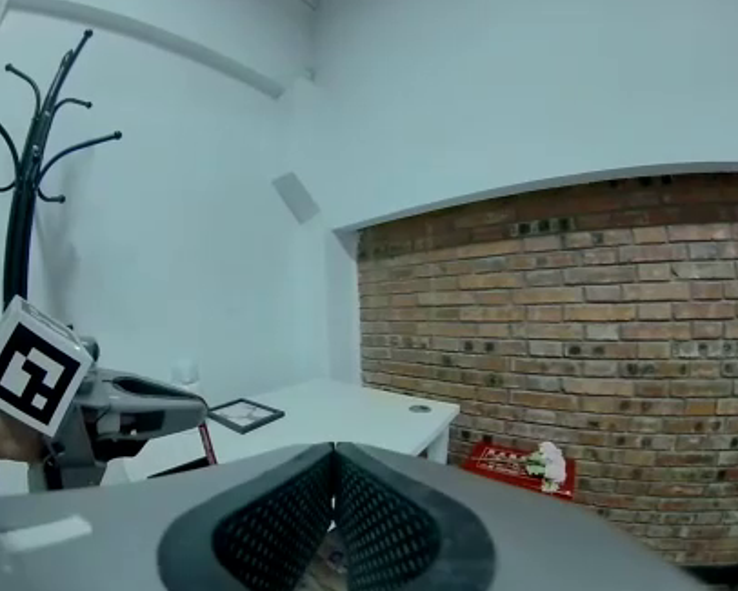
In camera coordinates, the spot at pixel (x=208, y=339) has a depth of 82.1 cm.
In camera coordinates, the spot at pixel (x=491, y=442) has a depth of 86.8 cm.
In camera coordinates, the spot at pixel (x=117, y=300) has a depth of 59.8 cm.
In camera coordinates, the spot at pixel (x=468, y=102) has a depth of 80.3 cm.
